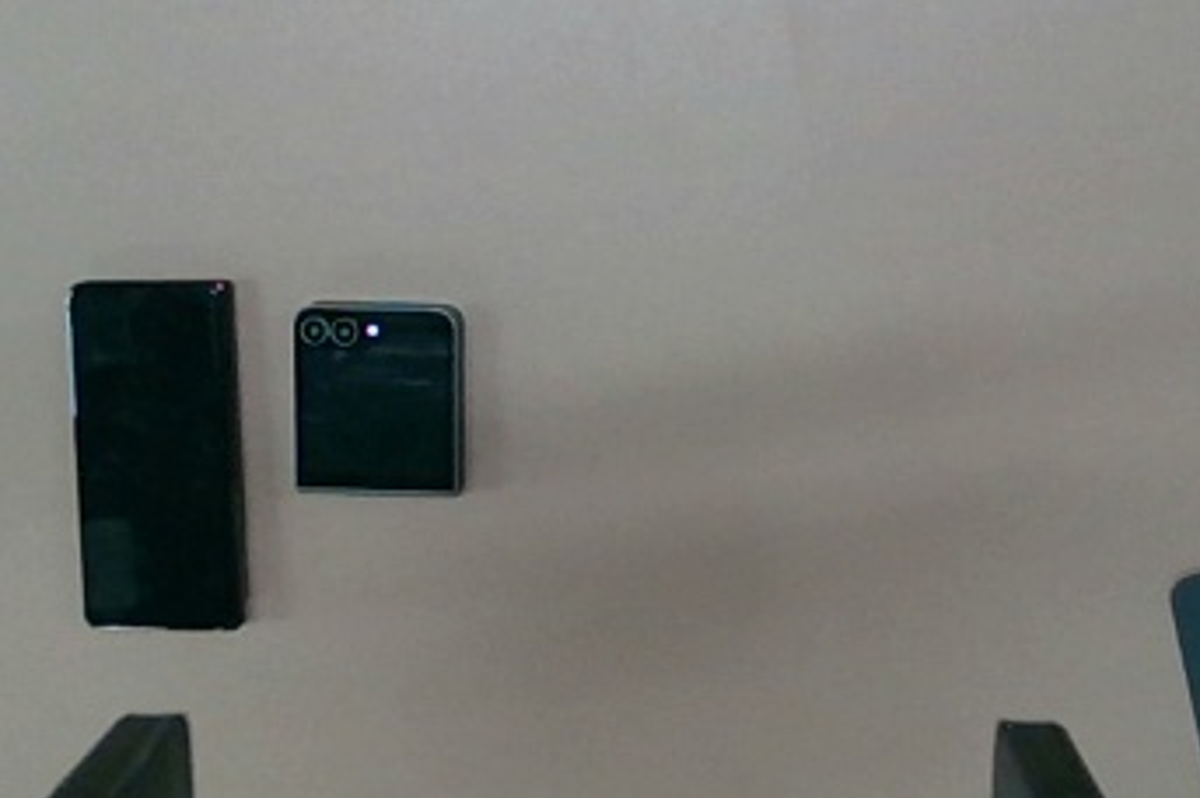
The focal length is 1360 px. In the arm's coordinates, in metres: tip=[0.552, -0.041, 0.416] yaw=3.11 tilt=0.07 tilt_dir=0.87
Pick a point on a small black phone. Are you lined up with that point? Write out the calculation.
Small black phone: at (379, 365)
Going straight down, the gripper lands at: (703, 241)
Offset right in the picture ≈ -0.142 m
Offset up in the picture ≈ -0.052 m
Picture right, in the arm's axes = (cos(yaw), sin(yaw)) = (cos(3.11), sin(3.11)) = (-1.000, 0.032)
Picture up, in the arm's axes = (-sin(yaw), cos(yaw)) = (-0.032, -1.000)
Move = offset right × picture right + offset up × picture up = -0.142 × (-1.000, 0.032) + (-0.052) × (-0.032, -1.000) = (0.144, 0.047) m
Target = tip + move = (0.552, -0.041) + (0.144, 0.047) = (0.696, 0.006) m
Distance to move = √(0.144² + 0.047²) = 0.151 m
Lined up (within 0.02 m)? 0.151 ≥ 0.02, so no
